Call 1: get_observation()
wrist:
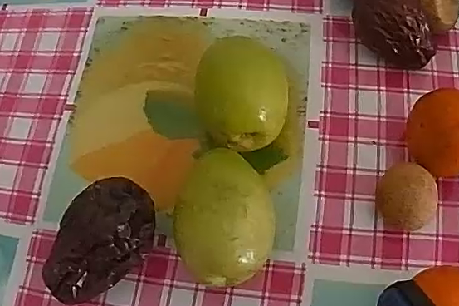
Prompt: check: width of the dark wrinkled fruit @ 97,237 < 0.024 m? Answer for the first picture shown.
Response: nope

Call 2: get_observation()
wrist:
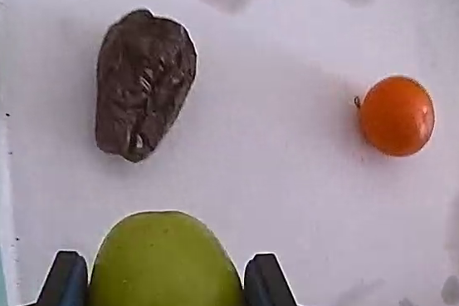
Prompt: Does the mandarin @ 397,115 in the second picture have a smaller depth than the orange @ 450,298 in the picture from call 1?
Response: nope

